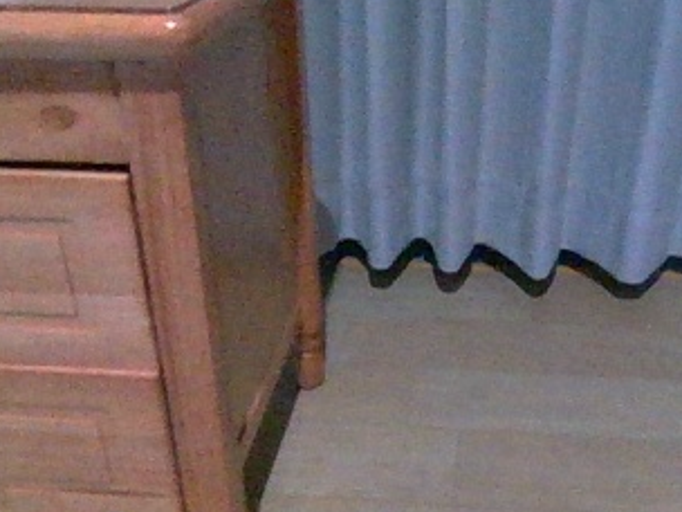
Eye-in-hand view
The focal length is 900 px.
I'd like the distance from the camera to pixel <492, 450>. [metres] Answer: It's roughly 0.950 m from the lens.
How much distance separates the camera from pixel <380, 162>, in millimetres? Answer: Roughly 1140 mm.
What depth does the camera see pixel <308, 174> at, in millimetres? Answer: That's 940 mm.
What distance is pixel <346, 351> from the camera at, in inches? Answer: It's roughly 45.3 in from the lens.
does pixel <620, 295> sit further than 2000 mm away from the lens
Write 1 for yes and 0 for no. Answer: 0
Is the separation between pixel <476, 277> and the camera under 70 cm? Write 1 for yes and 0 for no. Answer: 0
